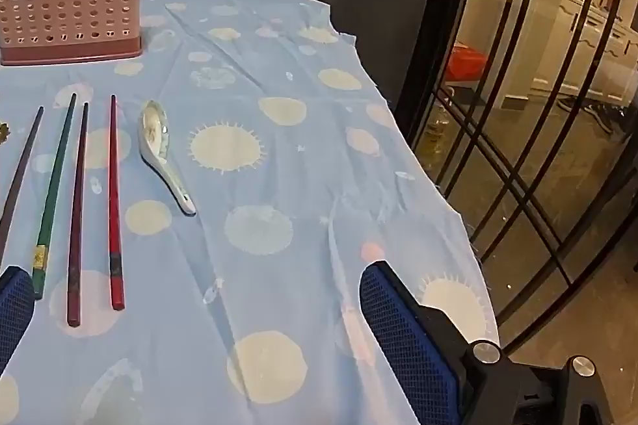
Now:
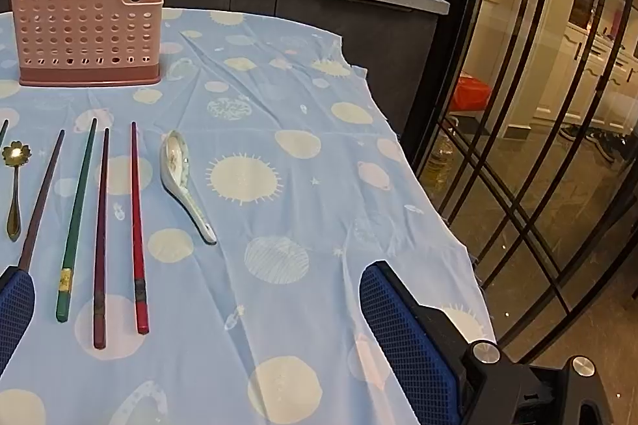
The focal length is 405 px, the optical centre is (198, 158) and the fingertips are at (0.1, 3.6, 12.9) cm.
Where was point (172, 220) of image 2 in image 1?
[149, 192]
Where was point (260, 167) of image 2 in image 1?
[243, 135]
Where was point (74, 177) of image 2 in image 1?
[51, 153]
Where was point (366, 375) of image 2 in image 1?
[354, 350]
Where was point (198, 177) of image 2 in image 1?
[177, 147]
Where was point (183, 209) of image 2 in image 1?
[162, 180]
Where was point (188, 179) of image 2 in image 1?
[167, 150]
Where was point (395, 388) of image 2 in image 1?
[387, 369]
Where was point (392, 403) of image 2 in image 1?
[382, 380]
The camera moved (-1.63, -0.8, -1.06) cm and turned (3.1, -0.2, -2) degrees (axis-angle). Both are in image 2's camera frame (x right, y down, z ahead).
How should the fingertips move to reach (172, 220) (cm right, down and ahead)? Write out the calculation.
Same point in image 1: (149, 192)
Lens distortion: small
Without the rotation = (149, 192) rotated by (-3.1, 0.2, 2) degrees = (149, 212)
Parallax in x = 149 - 172 = -23 px
Pixels from centre = 149 - 198 = -49 px
Depth = (focal length × move right - pixels from centre × move ahead) / parallax = (405 × (-1.63) - (-49) × (-1.06)) / (-23) = (-660.15 - 51.94) / (-23) = -712.09 / (-23) = 31.0 cm
Right of the camera = (x - centre x) × depth / focal length = (172 - 198) × 31.0 / 405 = -2.0 cm
Down from the camera = (y - centre y) × depth / focal length = (220 - 158) × 31.0 / 405 = 4.7 cm
From the fingertips = (right, down, depth) - fingertips = (-2.0, 4.7, 31.0) - (0.1, 3.6, 12.9) = (-2.1, 1.1, 18.1) cm
Between the fingers? no
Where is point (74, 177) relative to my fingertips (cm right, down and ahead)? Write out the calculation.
Same point in image 1: (51, 153)
Lens distortion: too large to triangulate
Depth by eye ≈ 34.9 cm
Right of the camera ≈ -11.1 cm
Down from the camera ≈ 1.7 cm
From the fingertips = (right, down, depth) - fingertips = (-11.1, 1.7, 34.9) - (0.1, 3.6, 12.9) = (-11.2, -1.9, 22.0) cm
Between the fingers? no
